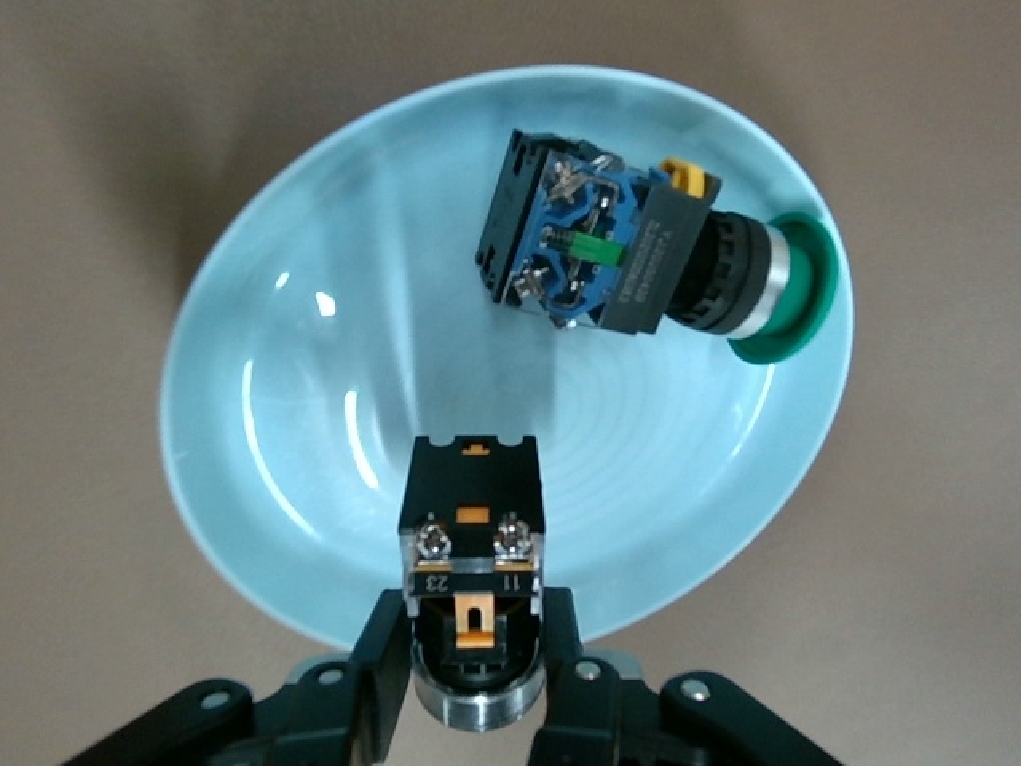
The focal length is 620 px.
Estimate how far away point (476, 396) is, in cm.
17.6
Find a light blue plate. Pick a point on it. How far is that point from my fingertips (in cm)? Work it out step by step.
Where the fingertips would meet: pixel (476, 623), depth ≈ 16.4 cm
Light blue plate: pixel (342, 334), depth ≈ 15.6 cm
Ahead = object depth - fingertip depth = 15.6 - 16.4 = -0.8 cm
Right of the fingertips ≈ -3.3 cm
Down from the fingertips ≈ -7.6 cm
Total distance = √(ahead² + right² + down²) = √((-0.8)² + (-3.3)² + (-7.6)²) = 8.3 cm
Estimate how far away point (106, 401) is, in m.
0.152
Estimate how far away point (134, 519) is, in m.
0.172
